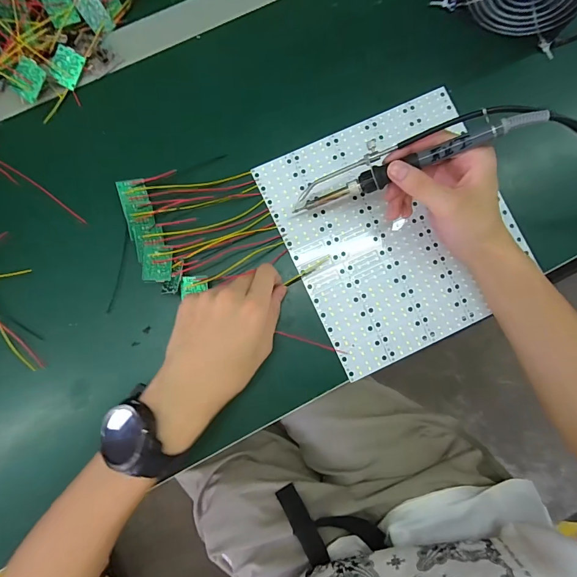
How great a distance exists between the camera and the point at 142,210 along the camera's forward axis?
1.168 feet

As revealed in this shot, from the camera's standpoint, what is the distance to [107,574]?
96.5cm

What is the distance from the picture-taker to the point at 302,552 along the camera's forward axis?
43.1 cm

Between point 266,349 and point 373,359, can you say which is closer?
point 266,349

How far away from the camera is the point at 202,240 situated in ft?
1.198

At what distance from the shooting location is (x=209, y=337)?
11.39 inches

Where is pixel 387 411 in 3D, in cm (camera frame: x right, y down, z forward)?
(13.5, 16.7, 49.6)

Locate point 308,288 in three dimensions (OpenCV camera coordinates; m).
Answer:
(0.020, 0.000, 0.367)

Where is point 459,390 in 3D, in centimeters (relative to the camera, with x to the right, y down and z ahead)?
(52.3, 31.4, 111.4)

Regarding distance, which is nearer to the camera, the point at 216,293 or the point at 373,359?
the point at 216,293

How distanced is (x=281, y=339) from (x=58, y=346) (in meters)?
0.216

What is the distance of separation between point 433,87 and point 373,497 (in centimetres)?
48.5

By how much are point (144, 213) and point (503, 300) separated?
0.355 meters

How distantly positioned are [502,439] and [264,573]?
1069 mm

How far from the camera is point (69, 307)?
0.354 m

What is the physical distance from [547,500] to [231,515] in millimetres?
1158

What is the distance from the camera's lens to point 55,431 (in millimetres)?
343

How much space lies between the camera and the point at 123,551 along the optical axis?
102.7 cm

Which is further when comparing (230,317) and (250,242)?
(250,242)

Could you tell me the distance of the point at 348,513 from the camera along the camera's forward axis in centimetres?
43.5

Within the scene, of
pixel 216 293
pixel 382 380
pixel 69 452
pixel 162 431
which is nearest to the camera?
pixel 162 431

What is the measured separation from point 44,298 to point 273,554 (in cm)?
39.0

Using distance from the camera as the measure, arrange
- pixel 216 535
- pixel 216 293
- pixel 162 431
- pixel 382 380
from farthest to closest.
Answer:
pixel 382 380 > pixel 216 535 > pixel 216 293 > pixel 162 431
